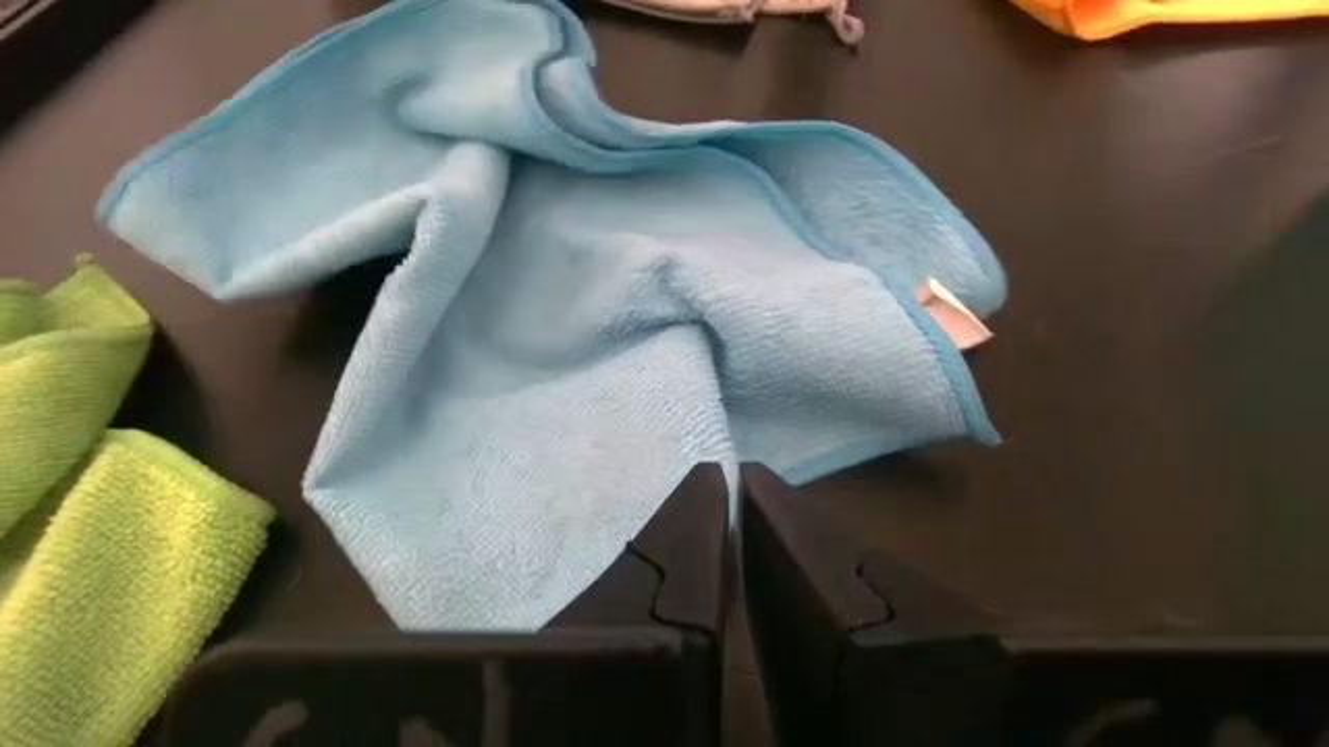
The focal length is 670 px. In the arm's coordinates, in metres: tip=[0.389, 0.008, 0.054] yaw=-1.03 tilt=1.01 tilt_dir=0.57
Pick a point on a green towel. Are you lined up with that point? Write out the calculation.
Green towel: at (84, 540)
Going straight down, the gripper lands at: (723, 614)
Error right in the picture ≈ -0.146 m
Error up in the picture ≈ 0.011 m
Picture right, in the arm's axes = (cos(yaw), sin(yaw)) = (cos(-1.03), sin(-1.03)) = (0.515, -0.857)
Picture up, in the arm's axes = (-sin(yaw), cos(yaw)) = (0.857, 0.515)
Move = error right * picture right + error up * picture up = -0.146 * (0.515, -0.857) + 0.011 * (0.857, 0.515) = (-0.066, 0.131) m
Target = tip + move = (0.389, 0.008) + (-0.066, 0.131) = (0.323, 0.139) m
Length of the move = sqrt((-0.066)^2 + 0.131^2) = 0.147 m
Lined up (within 0.02 m)? 0.147 >= 0.02, so no
